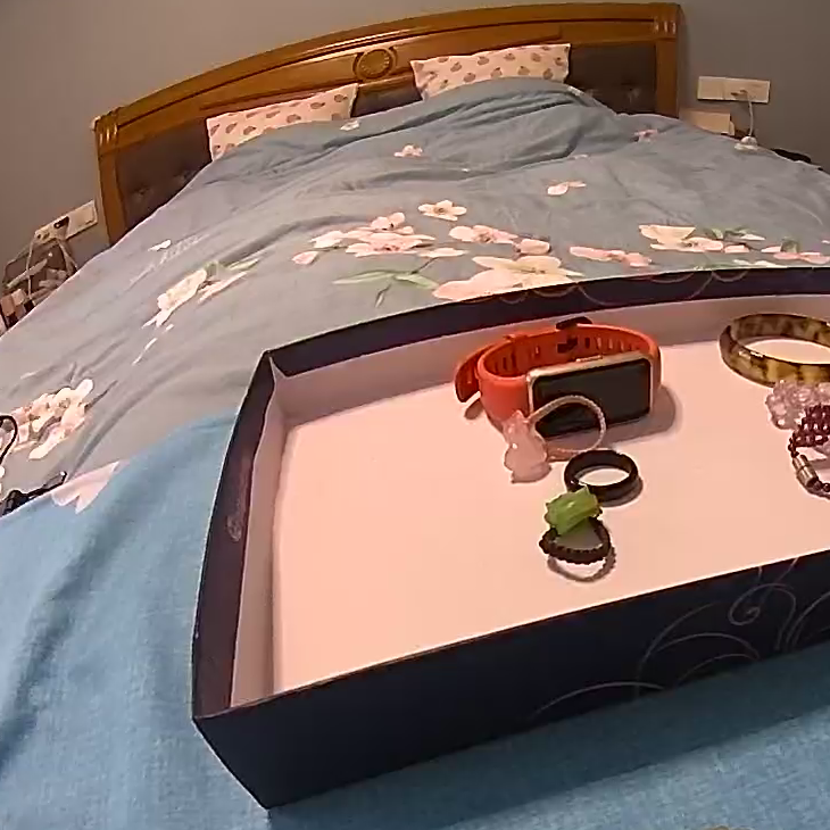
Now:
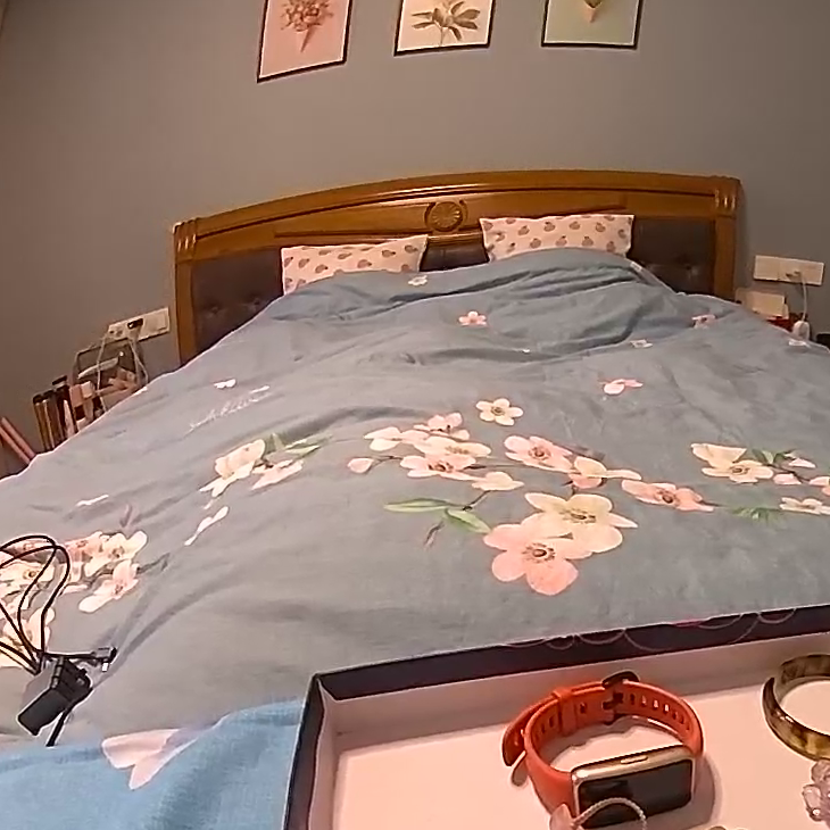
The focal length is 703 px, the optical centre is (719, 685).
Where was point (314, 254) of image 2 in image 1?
[241, 118]
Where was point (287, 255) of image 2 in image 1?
[213, 124]
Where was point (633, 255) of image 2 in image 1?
[572, 80]
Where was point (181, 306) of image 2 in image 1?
[107, 195]
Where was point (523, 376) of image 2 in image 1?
[466, 187]
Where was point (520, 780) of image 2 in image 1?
[473, 414]
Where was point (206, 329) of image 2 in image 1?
[135, 210]
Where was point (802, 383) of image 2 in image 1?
[751, 177]
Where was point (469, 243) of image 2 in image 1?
[400, 86]
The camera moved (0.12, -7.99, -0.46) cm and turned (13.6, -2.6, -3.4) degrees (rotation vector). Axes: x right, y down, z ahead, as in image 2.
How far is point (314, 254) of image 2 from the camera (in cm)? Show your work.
Same point in image 1: (241, 118)
Lens distortion: too large to triangulate
Depth ≈ 145.2 cm
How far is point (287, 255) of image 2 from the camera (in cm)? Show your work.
Same point in image 1: (213, 124)
Lens distortion: too large to triangulate
Depth ≈ 144.1 cm
